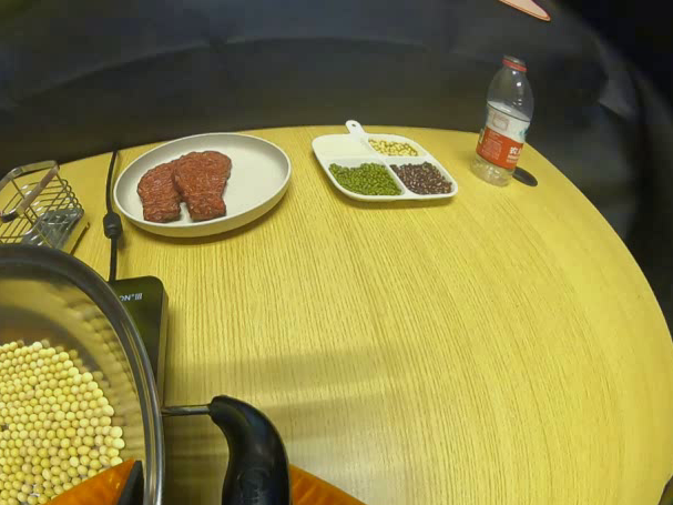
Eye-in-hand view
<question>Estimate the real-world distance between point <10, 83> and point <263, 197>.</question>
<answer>approximately 0.411 m</answer>
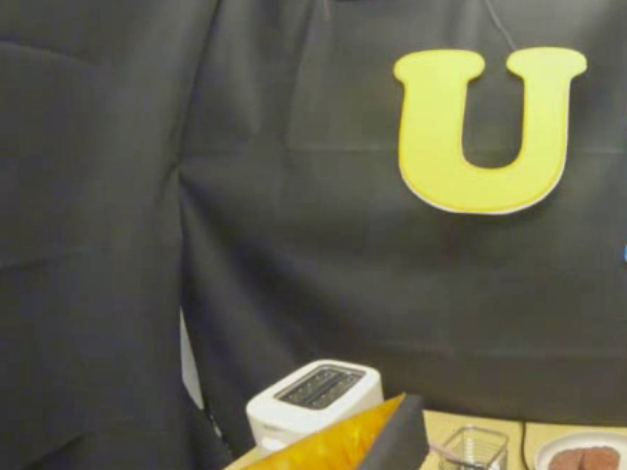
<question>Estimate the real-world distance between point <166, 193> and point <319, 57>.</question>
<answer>approximately 0.487 m</answer>
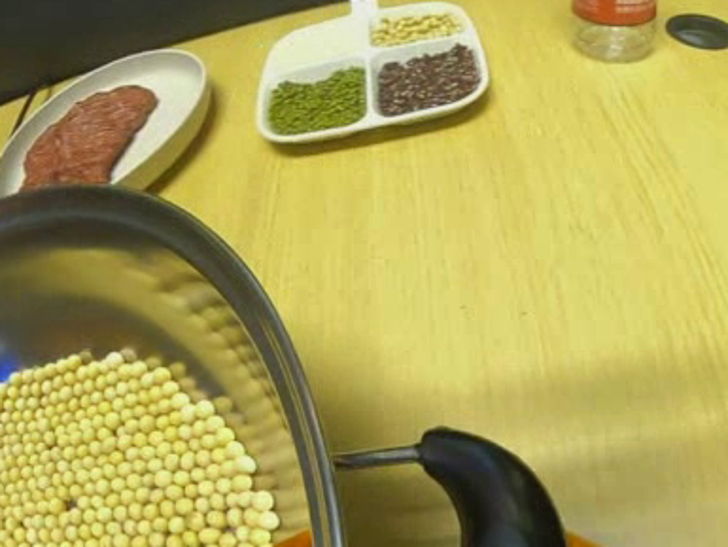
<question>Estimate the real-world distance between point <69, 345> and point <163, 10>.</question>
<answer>approximately 0.399 m</answer>
